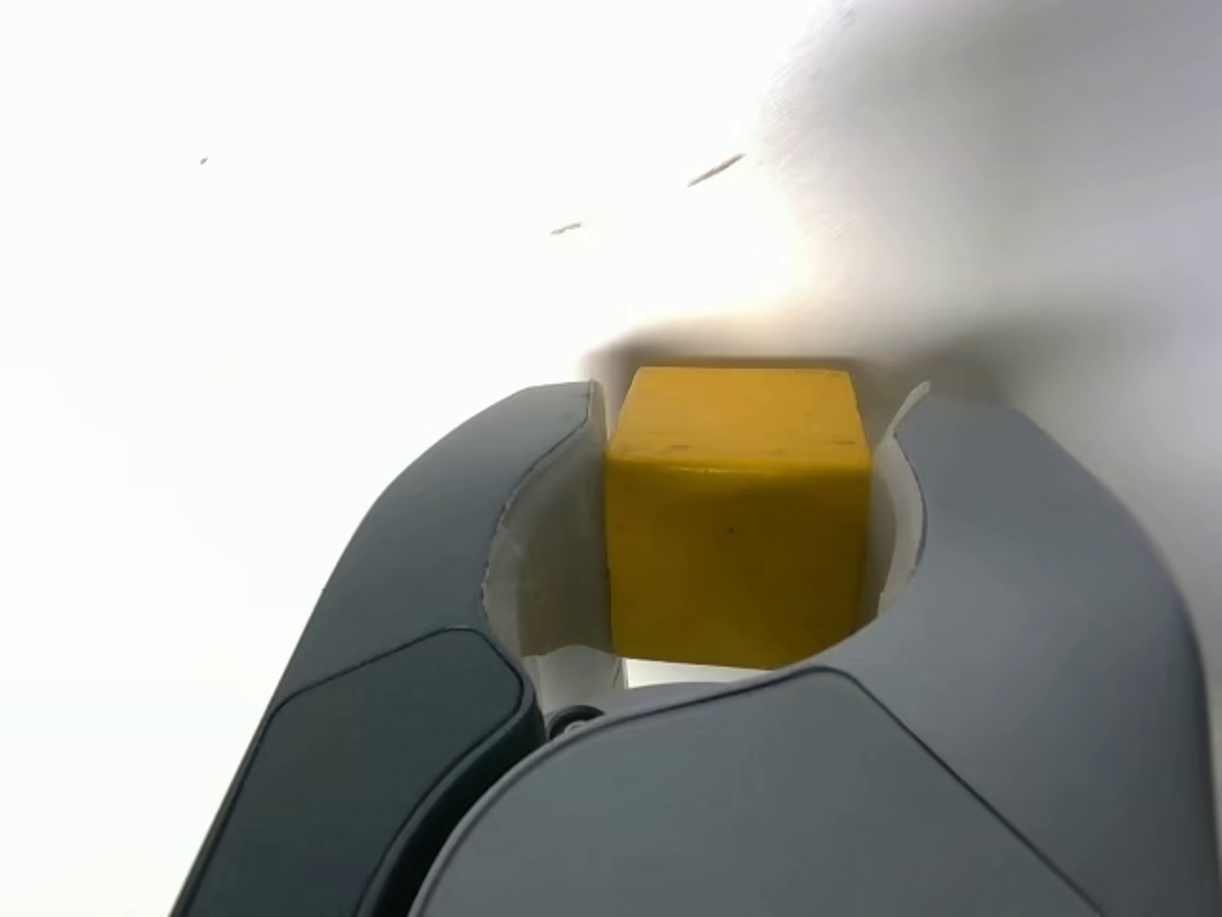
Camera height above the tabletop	5.9 in
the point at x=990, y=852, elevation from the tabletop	4.5 in
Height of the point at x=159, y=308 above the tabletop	0.0 in
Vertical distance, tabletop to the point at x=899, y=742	4.2 in
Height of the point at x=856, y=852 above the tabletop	4.5 in
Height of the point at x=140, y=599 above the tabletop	0.0 in
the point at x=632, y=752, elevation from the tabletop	4.3 in
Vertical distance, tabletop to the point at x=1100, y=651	3.7 in
